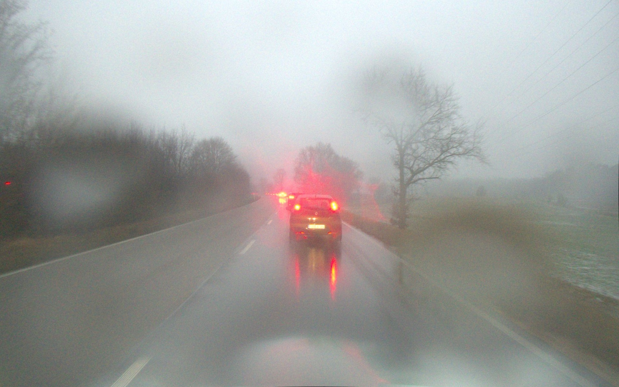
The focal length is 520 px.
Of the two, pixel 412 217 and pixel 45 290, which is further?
pixel 412 217

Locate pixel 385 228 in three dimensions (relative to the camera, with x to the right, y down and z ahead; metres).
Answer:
(2.84, 1.46, 20.81)

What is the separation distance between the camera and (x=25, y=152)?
868 inches

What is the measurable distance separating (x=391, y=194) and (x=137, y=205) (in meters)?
15.7

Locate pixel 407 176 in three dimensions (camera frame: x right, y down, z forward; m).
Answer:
(5.74, -0.78, 31.95)

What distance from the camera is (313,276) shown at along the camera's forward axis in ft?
50.5

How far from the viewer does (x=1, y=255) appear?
1326 centimetres

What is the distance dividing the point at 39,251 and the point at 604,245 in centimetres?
4420

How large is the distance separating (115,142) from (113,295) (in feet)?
108

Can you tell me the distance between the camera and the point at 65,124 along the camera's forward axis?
2382cm

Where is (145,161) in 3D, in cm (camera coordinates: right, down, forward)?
(-1202, -198, 3695)

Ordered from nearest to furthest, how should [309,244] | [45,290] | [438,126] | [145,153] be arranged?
[45,290] → [309,244] → [438,126] → [145,153]

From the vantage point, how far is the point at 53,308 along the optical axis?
6.89 metres

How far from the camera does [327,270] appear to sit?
15.5m

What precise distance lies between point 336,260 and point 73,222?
13.2 m

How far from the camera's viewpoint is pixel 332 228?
1554cm

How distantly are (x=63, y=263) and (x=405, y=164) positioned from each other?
23283 millimetres

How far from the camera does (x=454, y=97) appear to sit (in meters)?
31.5

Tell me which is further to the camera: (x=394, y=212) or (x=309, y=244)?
(x=394, y=212)

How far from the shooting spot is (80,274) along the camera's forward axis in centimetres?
944

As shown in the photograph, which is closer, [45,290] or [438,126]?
[45,290]

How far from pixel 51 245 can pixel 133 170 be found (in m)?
21.5

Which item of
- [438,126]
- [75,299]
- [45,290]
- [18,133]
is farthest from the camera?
[438,126]
